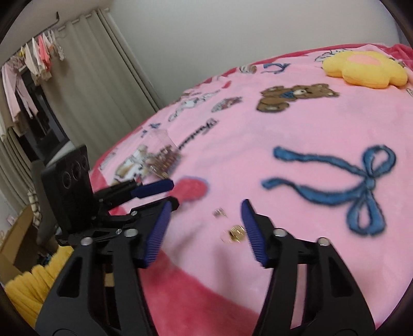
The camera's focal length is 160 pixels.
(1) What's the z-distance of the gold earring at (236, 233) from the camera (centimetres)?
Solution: The camera is 16.1 cm from the gold earring at (236, 233).
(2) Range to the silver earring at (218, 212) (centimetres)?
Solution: Approximately 20.0 cm.
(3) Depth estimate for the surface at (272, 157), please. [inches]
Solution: I'd say 8.8 in.
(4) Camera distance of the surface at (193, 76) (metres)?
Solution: That's 1.622 m.
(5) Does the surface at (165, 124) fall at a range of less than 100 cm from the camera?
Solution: Yes
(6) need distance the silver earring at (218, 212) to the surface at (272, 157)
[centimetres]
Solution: Best guess: 11.3 cm.
